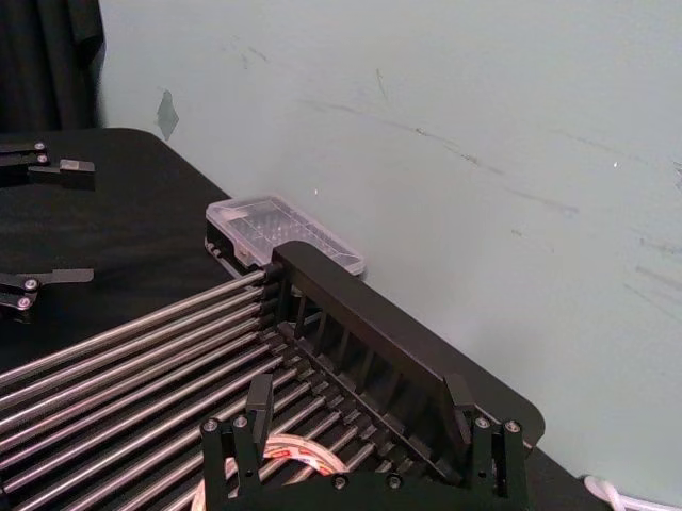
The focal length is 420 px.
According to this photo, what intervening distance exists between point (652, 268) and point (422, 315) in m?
0.185

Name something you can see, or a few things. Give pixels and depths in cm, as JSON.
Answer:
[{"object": "white tape", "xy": [299, 452], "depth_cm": 26.0}]

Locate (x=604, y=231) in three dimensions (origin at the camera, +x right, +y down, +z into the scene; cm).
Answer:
(16.3, -1.9, 26.0)

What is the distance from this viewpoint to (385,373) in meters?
0.297

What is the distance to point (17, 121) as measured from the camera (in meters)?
0.764

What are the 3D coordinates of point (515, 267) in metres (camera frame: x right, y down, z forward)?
(0.127, 0.004, 0.309)

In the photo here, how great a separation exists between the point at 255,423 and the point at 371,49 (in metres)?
0.311

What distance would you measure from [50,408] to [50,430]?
2.4cm

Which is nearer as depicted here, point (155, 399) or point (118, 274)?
point (155, 399)

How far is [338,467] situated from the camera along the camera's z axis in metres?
0.252

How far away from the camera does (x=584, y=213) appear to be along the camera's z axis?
265mm

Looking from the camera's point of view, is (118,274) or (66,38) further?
(66,38)

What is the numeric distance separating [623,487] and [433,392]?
17.2 centimetres

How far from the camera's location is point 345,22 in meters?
0.361

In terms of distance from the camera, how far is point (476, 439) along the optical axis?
15.0cm

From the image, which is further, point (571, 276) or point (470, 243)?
point (470, 243)

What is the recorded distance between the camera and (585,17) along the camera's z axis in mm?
237

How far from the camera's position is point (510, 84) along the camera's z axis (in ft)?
0.905
